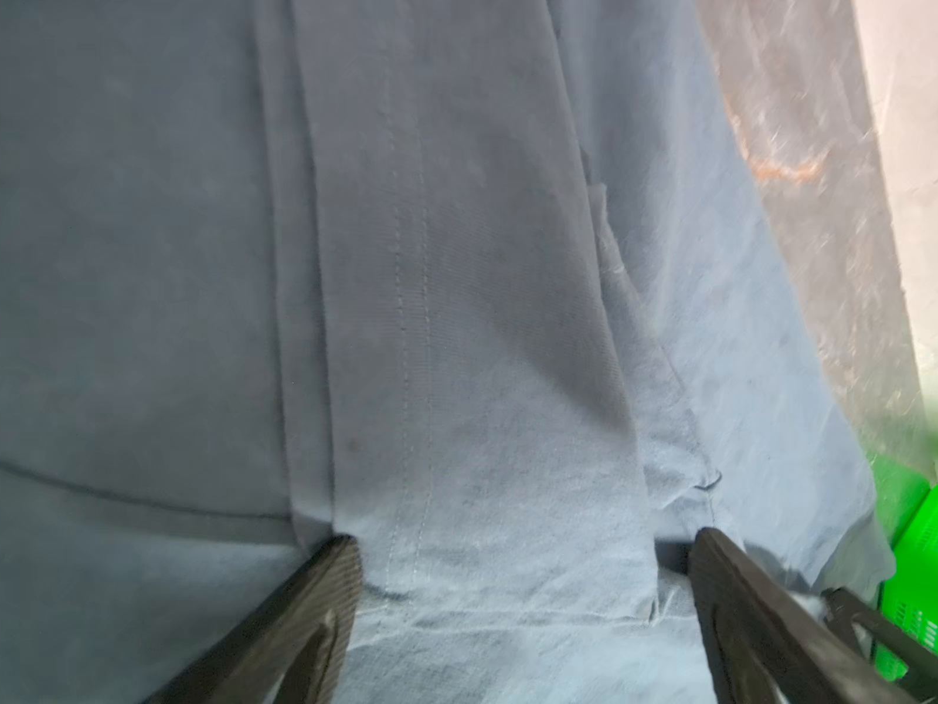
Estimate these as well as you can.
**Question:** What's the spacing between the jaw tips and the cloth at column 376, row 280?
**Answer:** 7.1 cm

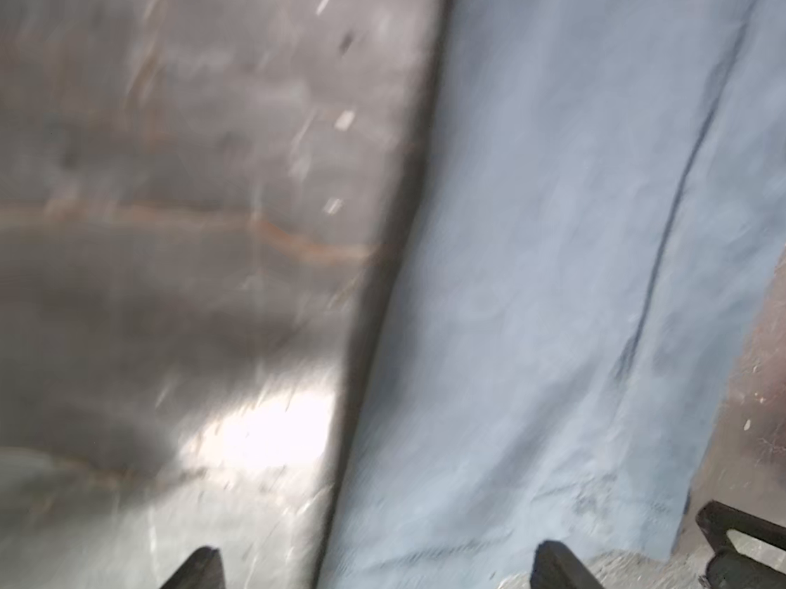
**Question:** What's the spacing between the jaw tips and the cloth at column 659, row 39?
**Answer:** 15.8 cm

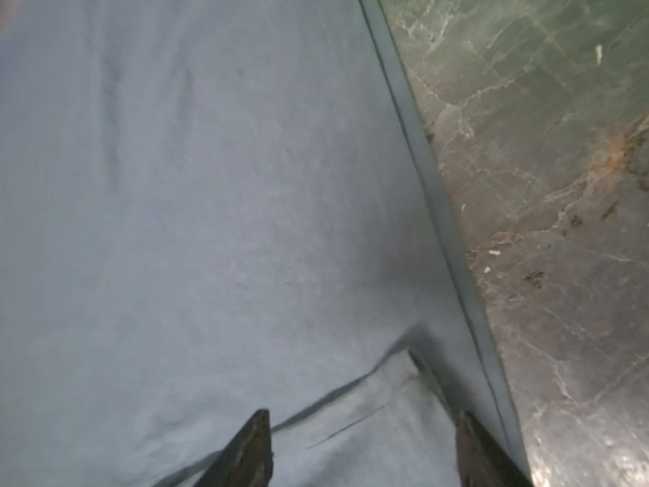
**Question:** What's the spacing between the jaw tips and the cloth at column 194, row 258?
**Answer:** 14.4 cm

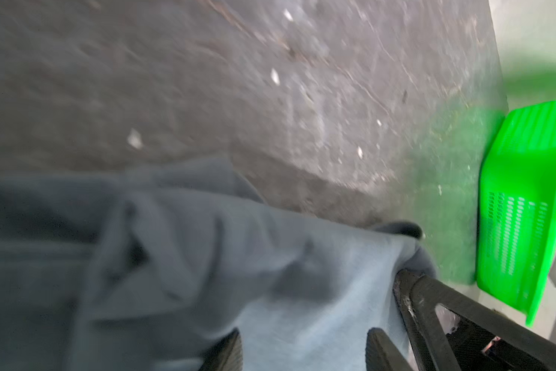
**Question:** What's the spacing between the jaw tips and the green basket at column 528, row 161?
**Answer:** 41.1 cm

